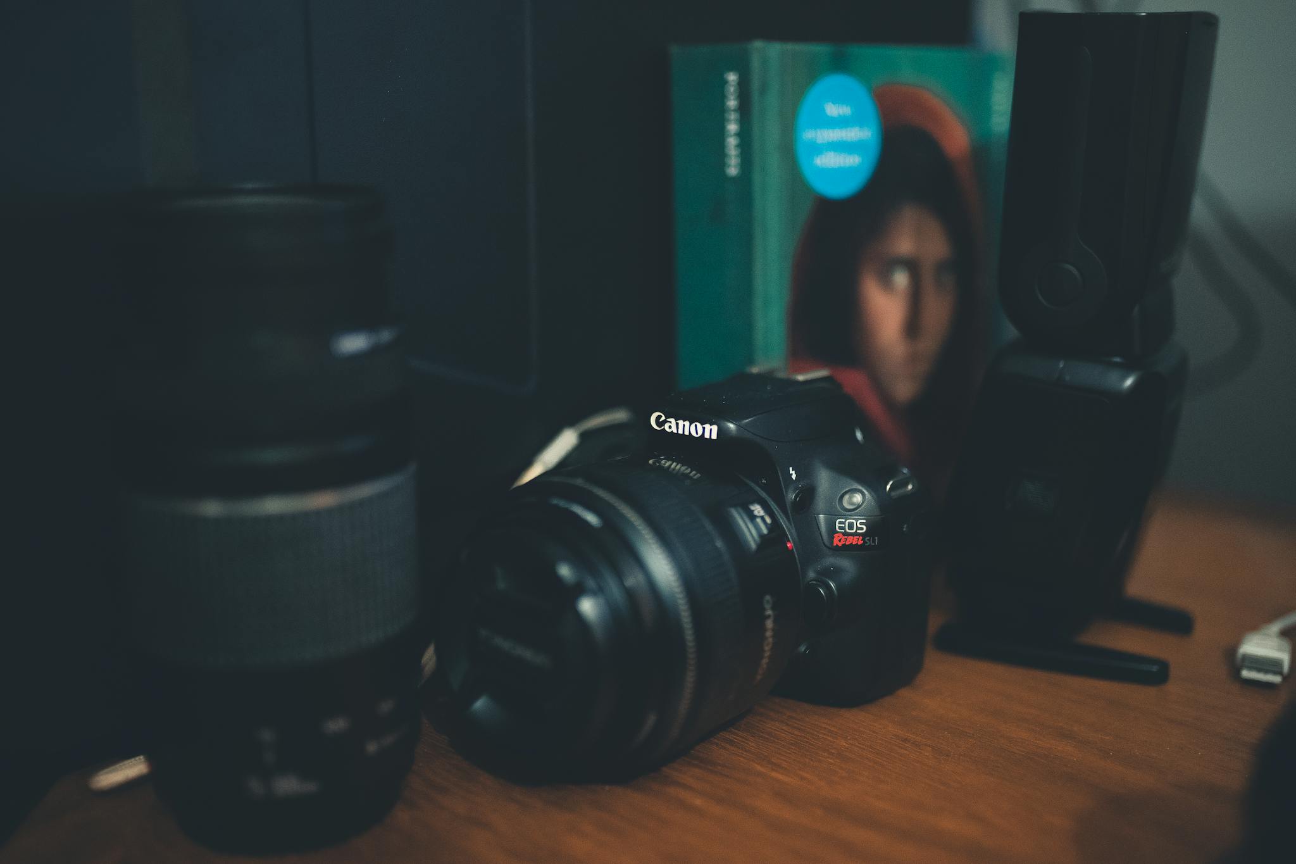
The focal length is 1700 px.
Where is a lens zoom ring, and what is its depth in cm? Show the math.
Position in the image: (273, 574)
Edges: (127, 587), (415, 559)
Apparent span = sqrt((415 - 127)**2 + (587 - 559)**2) = 289 px
Physical span ~ 7.0 cm
Distance = focal length * physical span / apparent span = 1700 * 7.0 / 289 = 41.2 cm
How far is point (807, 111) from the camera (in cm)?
56.6
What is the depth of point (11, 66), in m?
0.42
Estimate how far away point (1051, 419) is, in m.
0.53
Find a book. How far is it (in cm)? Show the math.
Position in the image: (843, 225)
Edges: (772, 42), (936, 485)
Apparent span = sqrt((936 - 772)**2 + (485 - 42)**2) = 472 px
Physical span ~ 16.3 cm
Distance = focal length * physical span / apparent span = 1700 * 16.3 / 472 = 58.7 cm
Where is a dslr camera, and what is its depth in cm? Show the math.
Position in the image: (691, 583)
Edges: (450, 684), (921, 486)
Apparent span = sqrt((921 - 450)**2 + (684 - 486)**2) = 511 px
Physical span ~ 14.0 cm
Distance = focal length * physical span / apparent span = 1700 * 14.0 / 511 = 46.6 cm
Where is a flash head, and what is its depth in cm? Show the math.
Position in the image: (1100, 175)
Edges: (1077, 349), (1124, 14)
Apparent span = sqrt((1124 - 1077)**2 + (349 - 14)**2) = 338 px
Physical span ~ 10.1 cm
Distance = focal length * physical span / apparent span = 1700 * 10.1 / 338 = 50.8 cm
